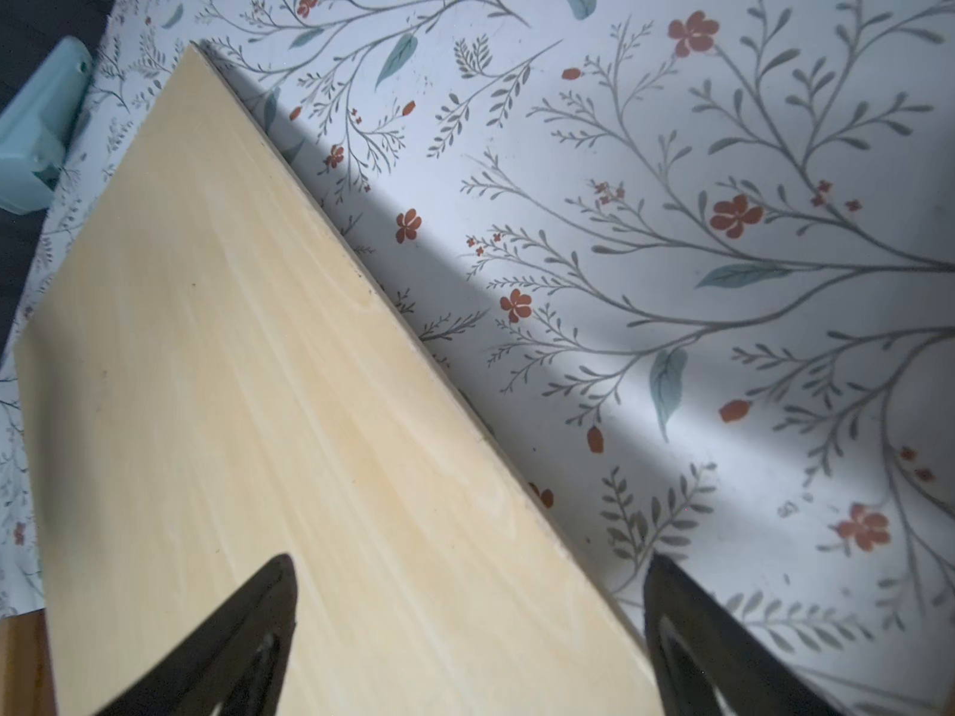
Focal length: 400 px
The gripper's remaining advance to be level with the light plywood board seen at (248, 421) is 100 millimetres.
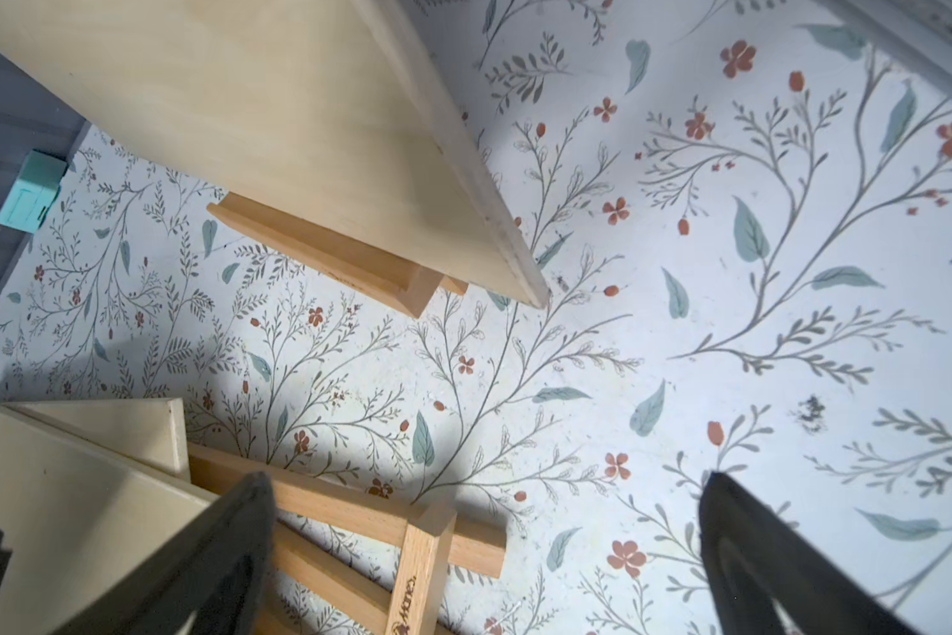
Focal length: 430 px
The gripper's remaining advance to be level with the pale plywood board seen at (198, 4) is 50 millimetres.
